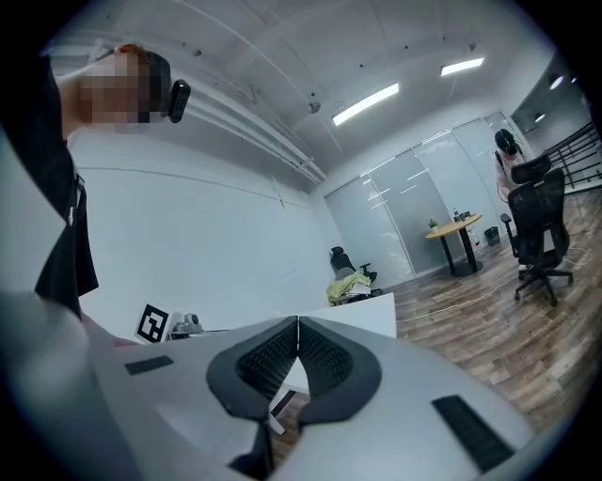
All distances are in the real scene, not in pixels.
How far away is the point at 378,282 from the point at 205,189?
3.078 meters

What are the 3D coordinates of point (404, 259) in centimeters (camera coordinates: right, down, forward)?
(193.1, 32.6, 231.0)

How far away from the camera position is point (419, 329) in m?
1.016

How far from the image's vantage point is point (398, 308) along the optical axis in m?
1.597

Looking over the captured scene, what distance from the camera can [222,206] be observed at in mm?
1202

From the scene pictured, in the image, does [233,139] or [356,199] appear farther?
[356,199]

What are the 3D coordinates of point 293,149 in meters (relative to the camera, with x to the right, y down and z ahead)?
(-0.125, -1.351, 1.858)

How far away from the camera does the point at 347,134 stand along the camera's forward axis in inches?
102.44

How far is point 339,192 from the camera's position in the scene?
287.4 centimetres

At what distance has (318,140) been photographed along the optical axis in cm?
269.4

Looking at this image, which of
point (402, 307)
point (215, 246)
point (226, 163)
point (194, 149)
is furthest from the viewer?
point (402, 307)

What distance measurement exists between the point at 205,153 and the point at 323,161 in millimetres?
2490

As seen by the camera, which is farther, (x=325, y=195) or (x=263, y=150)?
(x=325, y=195)

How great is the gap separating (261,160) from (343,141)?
74.38 inches

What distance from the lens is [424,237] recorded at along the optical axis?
2.101m

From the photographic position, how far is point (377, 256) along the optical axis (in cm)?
256.5

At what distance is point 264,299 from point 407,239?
8.494 feet

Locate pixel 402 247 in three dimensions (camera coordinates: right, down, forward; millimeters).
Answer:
(1874, 97, 2332)

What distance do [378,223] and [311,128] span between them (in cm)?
228.4

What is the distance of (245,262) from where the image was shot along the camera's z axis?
1.181 meters

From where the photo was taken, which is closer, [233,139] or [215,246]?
[215,246]

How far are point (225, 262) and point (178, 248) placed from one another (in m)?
0.358

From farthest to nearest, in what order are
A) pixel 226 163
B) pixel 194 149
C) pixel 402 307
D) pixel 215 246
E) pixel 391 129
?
pixel 391 129, pixel 402 307, pixel 226 163, pixel 194 149, pixel 215 246
